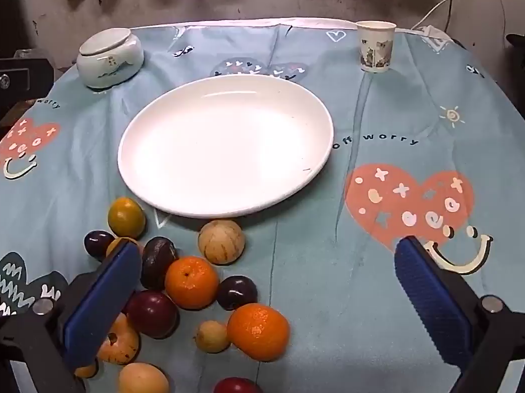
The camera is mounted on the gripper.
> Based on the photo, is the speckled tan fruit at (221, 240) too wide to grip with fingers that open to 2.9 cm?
yep
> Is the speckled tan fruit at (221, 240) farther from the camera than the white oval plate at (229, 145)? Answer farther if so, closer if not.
closer
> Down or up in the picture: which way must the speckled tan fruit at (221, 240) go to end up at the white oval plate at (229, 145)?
up
